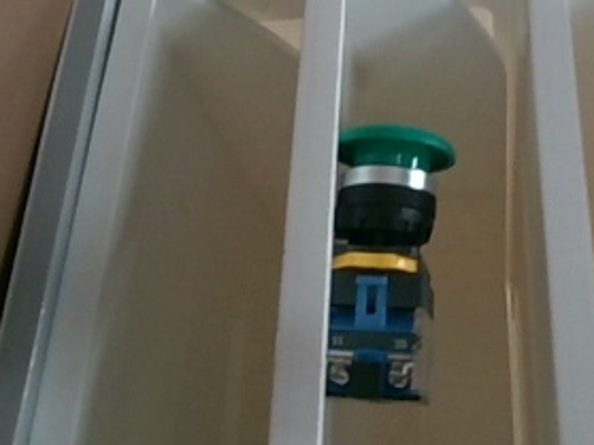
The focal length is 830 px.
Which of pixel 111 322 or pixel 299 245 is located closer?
pixel 299 245

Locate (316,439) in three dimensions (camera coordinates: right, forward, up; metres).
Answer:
(0.005, 0.191, -0.049)

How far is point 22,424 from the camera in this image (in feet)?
0.73

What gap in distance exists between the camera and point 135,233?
26.0cm

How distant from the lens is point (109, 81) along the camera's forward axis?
10.38 inches

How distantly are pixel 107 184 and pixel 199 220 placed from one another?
0.06 meters

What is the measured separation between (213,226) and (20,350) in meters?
0.11

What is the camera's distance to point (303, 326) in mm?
203

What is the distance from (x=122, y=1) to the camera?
27.6 cm

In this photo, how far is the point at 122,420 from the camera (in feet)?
0.81

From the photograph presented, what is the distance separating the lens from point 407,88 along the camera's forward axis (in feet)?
0.96

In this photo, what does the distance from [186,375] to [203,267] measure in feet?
0.14

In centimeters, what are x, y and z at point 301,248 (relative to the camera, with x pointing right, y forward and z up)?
(0.2, 21.2, -0.6)

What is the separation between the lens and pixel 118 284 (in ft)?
0.82

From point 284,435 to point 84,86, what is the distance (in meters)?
0.13

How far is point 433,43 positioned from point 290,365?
13.7 cm

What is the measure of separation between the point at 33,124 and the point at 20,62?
0.02m

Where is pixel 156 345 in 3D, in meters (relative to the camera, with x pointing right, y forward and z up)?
(-0.044, 0.271, -0.039)

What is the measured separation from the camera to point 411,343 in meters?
0.23
